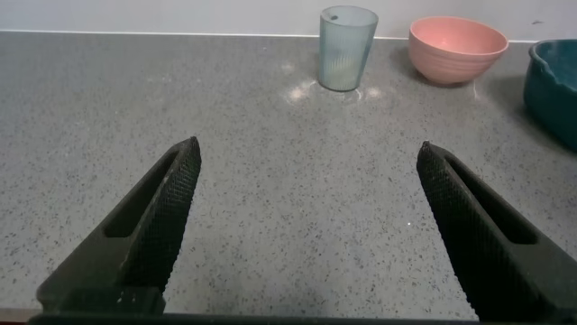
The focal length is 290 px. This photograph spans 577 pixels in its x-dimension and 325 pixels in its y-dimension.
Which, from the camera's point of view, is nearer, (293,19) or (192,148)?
(192,148)

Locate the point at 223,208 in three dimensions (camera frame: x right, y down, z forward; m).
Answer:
(-0.064, 0.050, 0.314)

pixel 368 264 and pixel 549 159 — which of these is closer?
pixel 368 264

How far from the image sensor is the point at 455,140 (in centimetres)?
39.5

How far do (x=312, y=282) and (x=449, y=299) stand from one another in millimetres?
119

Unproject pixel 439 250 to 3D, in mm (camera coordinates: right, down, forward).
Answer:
(153, 87, 282)

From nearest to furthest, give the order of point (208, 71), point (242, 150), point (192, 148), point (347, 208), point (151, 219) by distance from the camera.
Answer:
1. point (151, 219)
2. point (192, 148)
3. point (347, 208)
4. point (242, 150)
5. point (208, 71)

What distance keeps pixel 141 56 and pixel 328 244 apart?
0.504 meters

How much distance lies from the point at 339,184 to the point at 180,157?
26.0 cm

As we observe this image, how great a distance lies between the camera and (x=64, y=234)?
0.951 ft

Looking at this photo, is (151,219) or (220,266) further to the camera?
(220,266)

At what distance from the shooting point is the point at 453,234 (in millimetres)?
93

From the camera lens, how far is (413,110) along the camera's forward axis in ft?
1.450

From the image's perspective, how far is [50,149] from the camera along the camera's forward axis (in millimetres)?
376

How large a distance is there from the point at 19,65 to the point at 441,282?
2.422ft

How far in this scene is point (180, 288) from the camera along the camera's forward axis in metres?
0.254

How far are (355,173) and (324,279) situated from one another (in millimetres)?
138

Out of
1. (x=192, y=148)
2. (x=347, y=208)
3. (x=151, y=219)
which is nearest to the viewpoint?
(x=151, y=219)

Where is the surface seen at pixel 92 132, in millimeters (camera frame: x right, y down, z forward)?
(-264, -40, 400)

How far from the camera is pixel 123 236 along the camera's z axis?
7.7cm

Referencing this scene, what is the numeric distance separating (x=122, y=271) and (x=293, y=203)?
259mm

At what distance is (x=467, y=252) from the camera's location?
3.37 inches

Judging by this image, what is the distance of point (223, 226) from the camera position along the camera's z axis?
29.8cm
